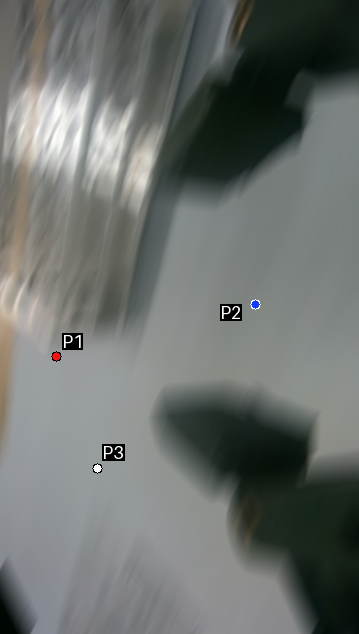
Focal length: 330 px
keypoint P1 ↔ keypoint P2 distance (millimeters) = 253
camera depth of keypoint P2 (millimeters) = 201
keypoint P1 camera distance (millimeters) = 365
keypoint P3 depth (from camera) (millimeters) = 329
